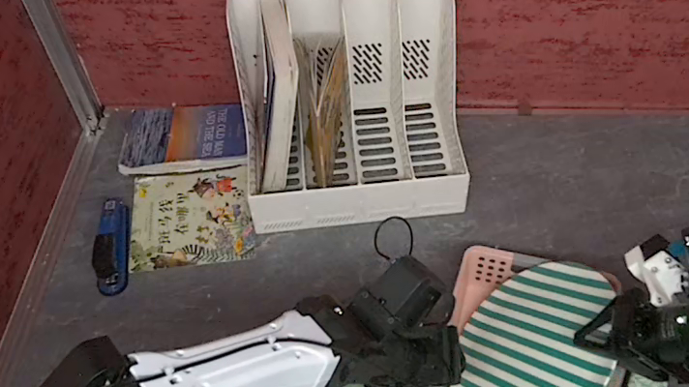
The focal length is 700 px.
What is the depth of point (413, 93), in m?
1.225
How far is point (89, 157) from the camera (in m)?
1.202
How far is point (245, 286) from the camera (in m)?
1.013
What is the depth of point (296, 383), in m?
0.570
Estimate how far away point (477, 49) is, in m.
1.173
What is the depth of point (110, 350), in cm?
48.5
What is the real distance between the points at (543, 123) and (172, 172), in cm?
63.0
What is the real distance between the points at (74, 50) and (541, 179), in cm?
80.1
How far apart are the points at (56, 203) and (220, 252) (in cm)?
33.3
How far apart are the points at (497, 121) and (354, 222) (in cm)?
33.6
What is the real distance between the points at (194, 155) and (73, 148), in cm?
25.0
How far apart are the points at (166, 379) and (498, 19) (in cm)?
81.9
